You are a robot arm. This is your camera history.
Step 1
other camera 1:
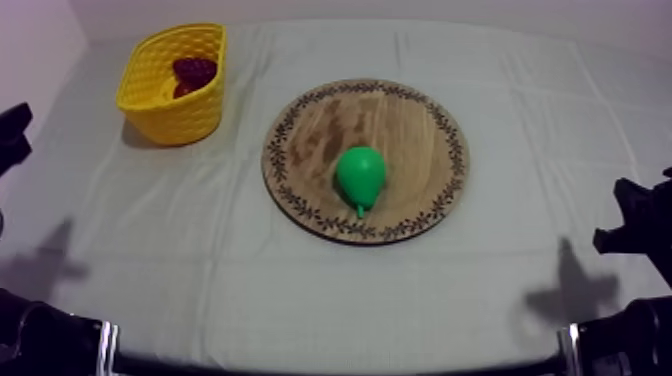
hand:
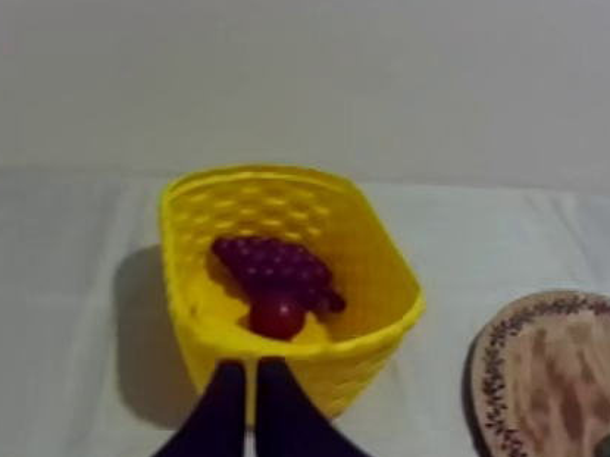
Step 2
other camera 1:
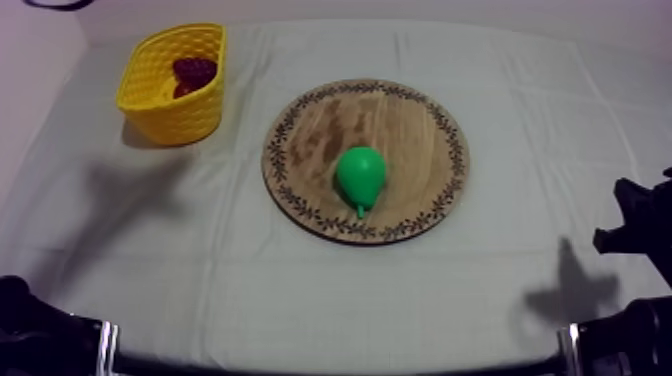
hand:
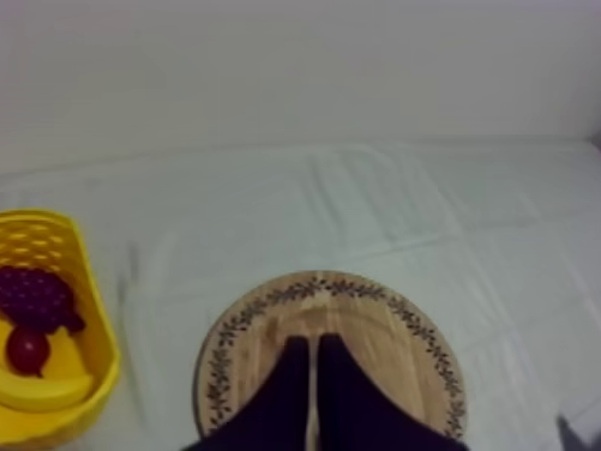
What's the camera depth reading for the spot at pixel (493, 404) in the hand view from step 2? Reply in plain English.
52.4 cm.
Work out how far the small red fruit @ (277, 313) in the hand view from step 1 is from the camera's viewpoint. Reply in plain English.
Estimated at 50.0 cm.
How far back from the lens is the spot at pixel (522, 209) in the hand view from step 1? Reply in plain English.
The depth is 76.4 cm.
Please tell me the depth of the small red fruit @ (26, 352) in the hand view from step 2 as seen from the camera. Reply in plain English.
Estimated at 41.6 cm.
